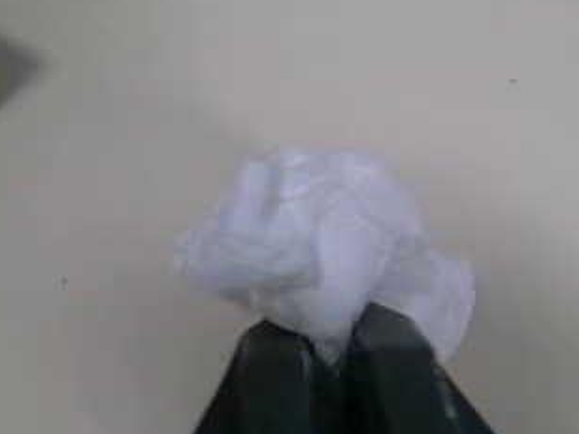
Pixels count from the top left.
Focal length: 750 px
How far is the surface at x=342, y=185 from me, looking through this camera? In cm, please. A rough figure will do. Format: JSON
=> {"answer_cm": 9}
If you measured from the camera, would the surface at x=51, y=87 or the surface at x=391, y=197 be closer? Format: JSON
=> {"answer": "surface at x=391, y=197"}
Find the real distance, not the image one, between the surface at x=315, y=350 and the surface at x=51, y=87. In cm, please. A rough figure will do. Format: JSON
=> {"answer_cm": 10}
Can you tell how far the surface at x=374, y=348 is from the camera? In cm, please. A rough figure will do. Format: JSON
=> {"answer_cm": 8}
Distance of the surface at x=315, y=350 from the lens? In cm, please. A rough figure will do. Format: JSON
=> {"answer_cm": 8}
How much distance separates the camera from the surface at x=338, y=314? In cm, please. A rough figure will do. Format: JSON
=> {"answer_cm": 8}
